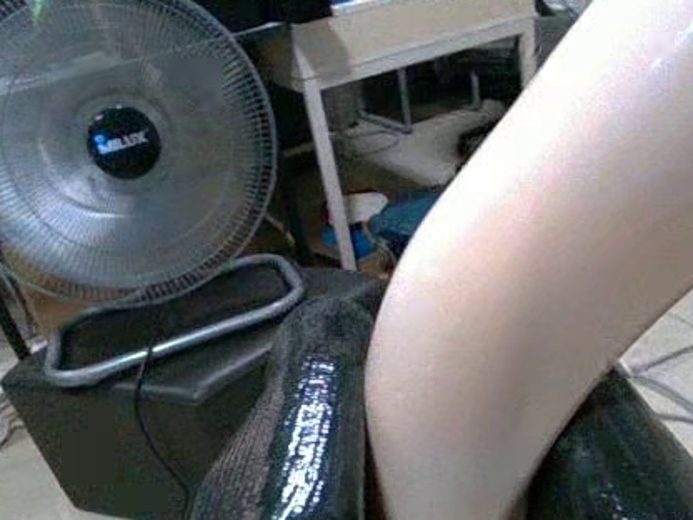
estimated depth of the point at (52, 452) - 1.09 m
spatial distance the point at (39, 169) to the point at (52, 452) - 0.48 m
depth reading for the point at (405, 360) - 0.07 m
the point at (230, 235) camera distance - 1.01 m
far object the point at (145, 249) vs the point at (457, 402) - The point at (145, 249)
